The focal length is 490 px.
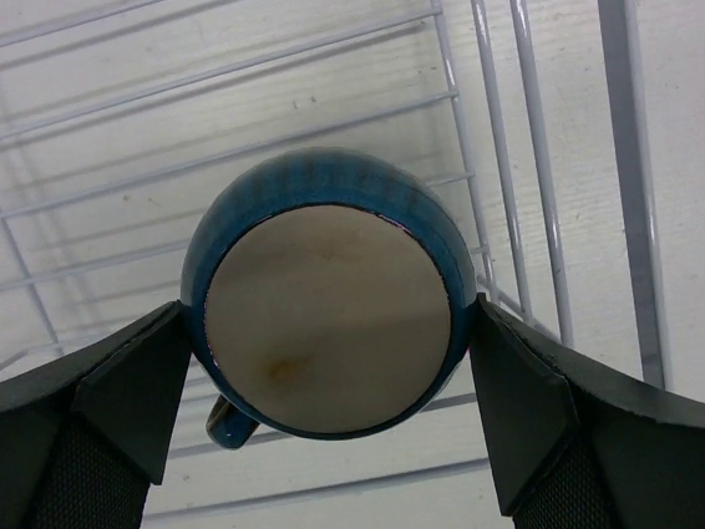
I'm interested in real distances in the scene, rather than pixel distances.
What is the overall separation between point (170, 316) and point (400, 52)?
5.36 inches

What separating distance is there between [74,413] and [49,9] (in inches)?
7.33

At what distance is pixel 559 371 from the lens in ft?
0.289

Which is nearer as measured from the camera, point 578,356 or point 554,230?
point 578,356

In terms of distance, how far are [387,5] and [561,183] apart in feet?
0.337

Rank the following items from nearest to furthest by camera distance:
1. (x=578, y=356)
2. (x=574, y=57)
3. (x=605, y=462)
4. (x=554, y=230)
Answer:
(x=605, y=462) < (x=578, y=356) < (x=574, y=57) < (x=554, y=230)

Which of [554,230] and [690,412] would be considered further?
[554,230]

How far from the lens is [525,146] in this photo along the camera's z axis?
0.202 m

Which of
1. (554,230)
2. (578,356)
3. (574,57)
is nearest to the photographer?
(578,356)

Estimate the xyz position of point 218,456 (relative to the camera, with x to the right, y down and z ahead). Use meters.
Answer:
(-0.072, 0.102, 0.260)

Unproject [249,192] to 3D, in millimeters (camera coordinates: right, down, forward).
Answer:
(-25, -17, 117)

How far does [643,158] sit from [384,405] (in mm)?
159

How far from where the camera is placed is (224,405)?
0.485 feet

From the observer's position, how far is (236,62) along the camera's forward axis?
0.198 metres

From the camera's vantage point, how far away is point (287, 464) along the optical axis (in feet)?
0.850

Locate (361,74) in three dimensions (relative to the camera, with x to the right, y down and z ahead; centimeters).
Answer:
(0.4, -7.8, 19.7)

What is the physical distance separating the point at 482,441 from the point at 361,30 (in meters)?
0.202

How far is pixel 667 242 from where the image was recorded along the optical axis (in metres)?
0.211

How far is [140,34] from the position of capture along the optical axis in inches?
7.75

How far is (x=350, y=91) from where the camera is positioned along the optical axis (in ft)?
0.654

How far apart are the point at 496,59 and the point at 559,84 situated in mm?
28

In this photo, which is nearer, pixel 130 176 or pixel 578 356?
pixel 578 356

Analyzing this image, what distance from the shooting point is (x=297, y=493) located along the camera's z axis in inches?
10.42
